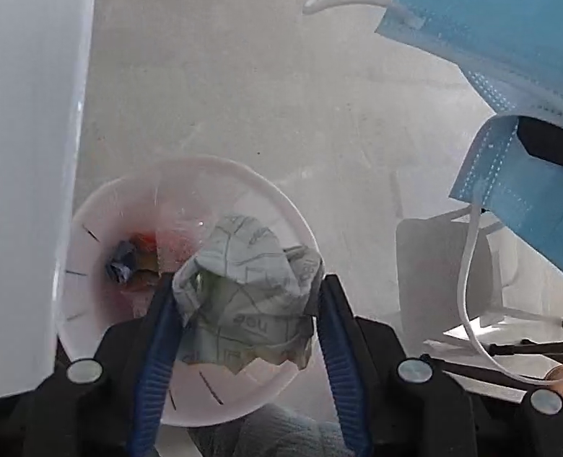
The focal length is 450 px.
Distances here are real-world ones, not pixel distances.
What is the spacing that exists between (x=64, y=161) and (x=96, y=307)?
341mm

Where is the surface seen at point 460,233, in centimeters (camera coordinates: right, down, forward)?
(51.7, 2.3, 121.6)

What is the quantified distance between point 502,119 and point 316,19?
3.621 ft

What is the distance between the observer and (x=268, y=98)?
1.010 metres

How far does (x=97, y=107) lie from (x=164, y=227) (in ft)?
1.711

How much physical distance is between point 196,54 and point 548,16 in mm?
959

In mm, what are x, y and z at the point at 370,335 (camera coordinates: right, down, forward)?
(20, 24, 97)

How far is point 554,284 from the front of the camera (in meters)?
1.423

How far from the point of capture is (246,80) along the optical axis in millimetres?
995

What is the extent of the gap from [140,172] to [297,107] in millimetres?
709

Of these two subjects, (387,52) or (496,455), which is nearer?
(496,455)

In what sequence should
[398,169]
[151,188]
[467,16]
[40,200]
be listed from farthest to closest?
[398,169] → [151,188] → [40,200] → [467,16]

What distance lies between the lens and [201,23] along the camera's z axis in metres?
0.970

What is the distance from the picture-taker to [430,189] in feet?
3.808

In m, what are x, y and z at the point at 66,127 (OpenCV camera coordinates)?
(-0.084, -0.038, 0.155)

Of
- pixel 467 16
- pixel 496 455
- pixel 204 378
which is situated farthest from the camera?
pixel 204 378

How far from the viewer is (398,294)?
110.6cm

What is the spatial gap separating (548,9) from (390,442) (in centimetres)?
12.1

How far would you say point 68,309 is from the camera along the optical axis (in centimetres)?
36.5

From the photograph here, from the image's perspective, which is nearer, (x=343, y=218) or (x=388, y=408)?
(x=388, y=408)

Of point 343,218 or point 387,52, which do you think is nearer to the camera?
point 343,218

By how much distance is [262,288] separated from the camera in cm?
11.5

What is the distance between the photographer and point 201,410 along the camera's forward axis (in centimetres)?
39.7
